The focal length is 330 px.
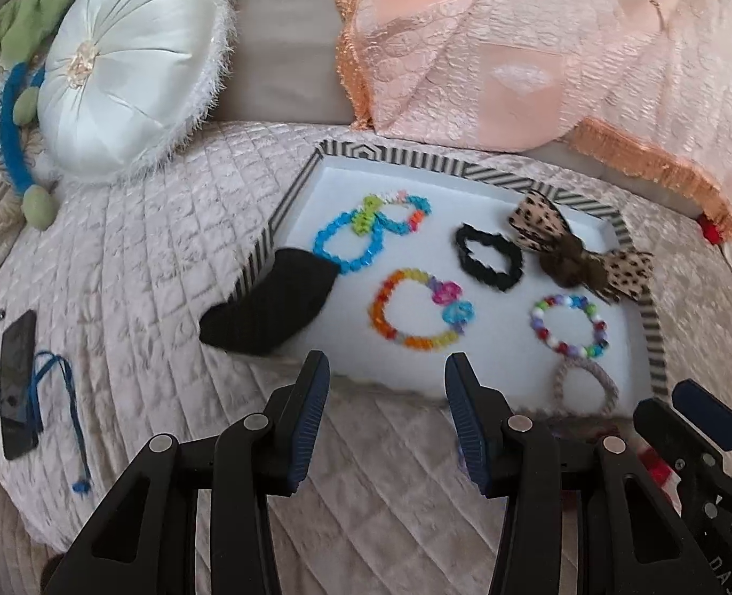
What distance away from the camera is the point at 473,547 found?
14.9 centimetres

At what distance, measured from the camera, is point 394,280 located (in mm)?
250

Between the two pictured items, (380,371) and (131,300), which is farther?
(131,300)

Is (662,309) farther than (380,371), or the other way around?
(662,309)

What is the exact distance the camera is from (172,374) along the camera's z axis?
0.212m

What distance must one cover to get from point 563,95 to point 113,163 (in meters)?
0.555

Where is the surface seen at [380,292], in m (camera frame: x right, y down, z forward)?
(0.010, -0.004, 0.244)

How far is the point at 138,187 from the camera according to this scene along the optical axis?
0.332 metres

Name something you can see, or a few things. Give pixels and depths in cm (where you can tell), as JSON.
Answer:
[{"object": "rainbow bracelet", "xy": [416, 316]}, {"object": "pale braided band", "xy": [585, 388]}, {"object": "black scrunchie", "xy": [488, 258], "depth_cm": 26.8}, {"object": "mixed bead bracelet", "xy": [571, 324]}, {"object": "blue bead bracelet", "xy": [344, 247]}, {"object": "black cloth", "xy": [267, 308], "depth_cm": 18.2}]

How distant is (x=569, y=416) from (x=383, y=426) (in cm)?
11.8

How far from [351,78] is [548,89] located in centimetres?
23.6

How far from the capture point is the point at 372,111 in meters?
0.376

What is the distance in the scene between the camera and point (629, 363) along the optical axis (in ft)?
0.689

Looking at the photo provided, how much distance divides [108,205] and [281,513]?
1.320 ft

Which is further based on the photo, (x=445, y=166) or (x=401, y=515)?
(x=445, y=166)

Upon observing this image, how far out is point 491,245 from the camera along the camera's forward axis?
0.903 feet

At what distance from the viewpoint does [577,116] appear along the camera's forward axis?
28.6 centimetres

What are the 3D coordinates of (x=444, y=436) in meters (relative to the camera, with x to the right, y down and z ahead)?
(0.049, 0.089, 0.192)
